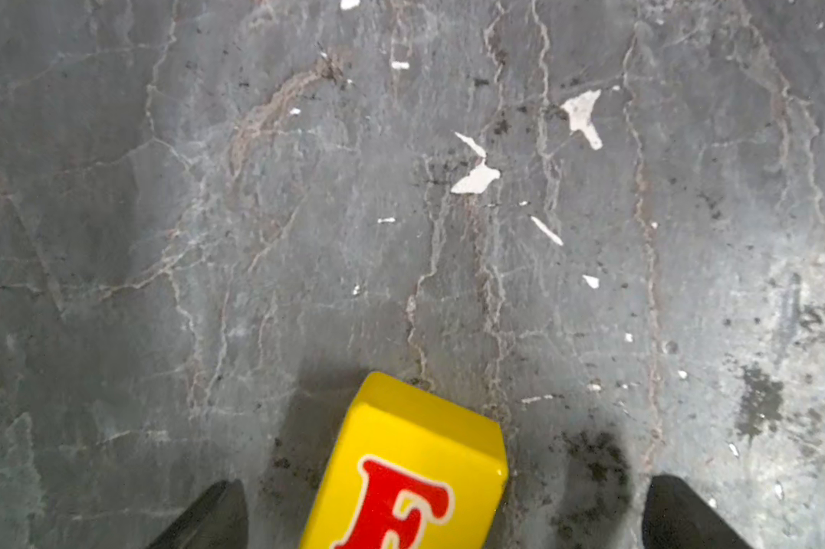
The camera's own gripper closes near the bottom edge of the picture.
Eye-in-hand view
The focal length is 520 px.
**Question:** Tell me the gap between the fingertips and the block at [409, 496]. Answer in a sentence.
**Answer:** Right now, the block at [409, 496] is 1.6 centimetres from the gripper tips.

